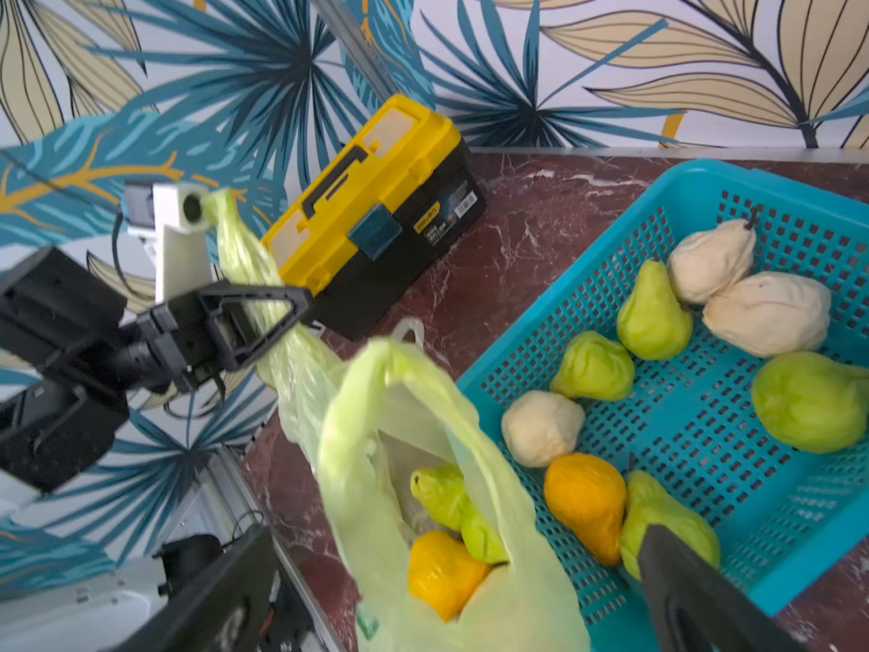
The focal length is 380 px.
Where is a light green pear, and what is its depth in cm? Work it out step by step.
Pixel: (816, 396)
Edges: (801, 449), (828, 358)
Apparent span = √((828 - 801)² + (449 - 358)²) = 95 px
Actual span ≈ 6.6 cm
Distance = focal length × actual span / apparent span = 380 × 6.6 / 95 = 26.4 cm
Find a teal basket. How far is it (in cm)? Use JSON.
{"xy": [790, 508], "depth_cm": 27.6}
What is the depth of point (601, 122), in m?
0.565
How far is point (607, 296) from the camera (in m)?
0.407
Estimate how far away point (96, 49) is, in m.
0.484
